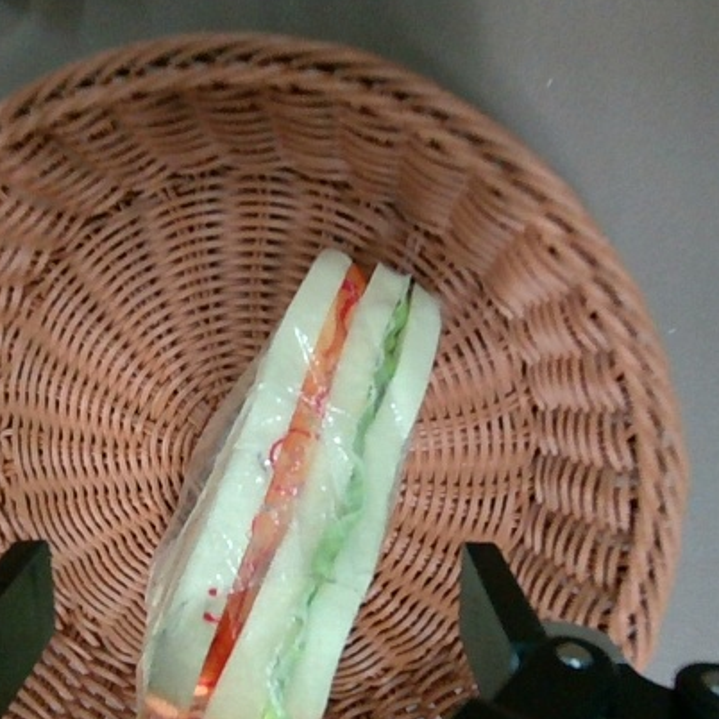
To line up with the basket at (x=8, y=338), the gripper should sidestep left.
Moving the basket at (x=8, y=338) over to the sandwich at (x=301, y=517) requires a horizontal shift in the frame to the right.
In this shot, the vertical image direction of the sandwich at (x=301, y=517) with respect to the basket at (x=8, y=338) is down.
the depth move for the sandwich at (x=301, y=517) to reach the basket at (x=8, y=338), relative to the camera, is farther
